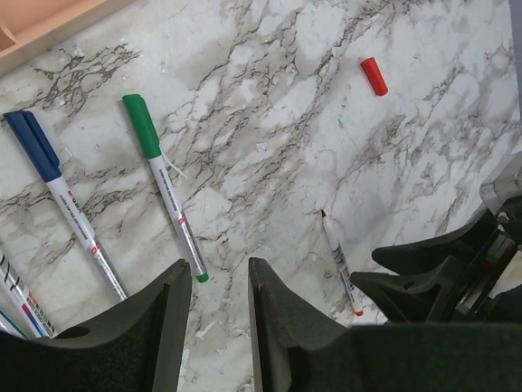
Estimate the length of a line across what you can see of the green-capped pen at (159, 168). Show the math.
True span ~ 14.2 cm
Edge pixels: (131, 94), (202, 282)
Span in the image = sqrt((202 - 131)**2 + (282 - 94)**2) = 201 px
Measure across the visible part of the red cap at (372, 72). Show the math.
True span ~ 4.2 cm
Edge pixels: (365, 58), (384, 95)
Span in the image = sqrt((384 - 365)**2 + (95 - 58)**2) = 42 px
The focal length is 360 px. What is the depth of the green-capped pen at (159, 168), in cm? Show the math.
Distance = focal length * true span / span in the image = 360 * 14.2 / 201 = 25.4 cm
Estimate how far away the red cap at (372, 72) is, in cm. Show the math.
Distance = focal length * true span / span in the image = 360 * 4.2 / 42 = 36.0 cm
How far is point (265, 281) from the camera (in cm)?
11.4
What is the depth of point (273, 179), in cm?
30.6
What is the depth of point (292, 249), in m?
0.329
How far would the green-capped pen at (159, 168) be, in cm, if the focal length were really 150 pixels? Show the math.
Distance = focal length * true span / span in the image = 150 * 14.2 / 201 = 10.6 cm
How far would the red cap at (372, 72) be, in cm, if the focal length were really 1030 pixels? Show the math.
Distance = focal length * true span / span in the image = 1030 * 4.2 / 42 = 103.0 cm
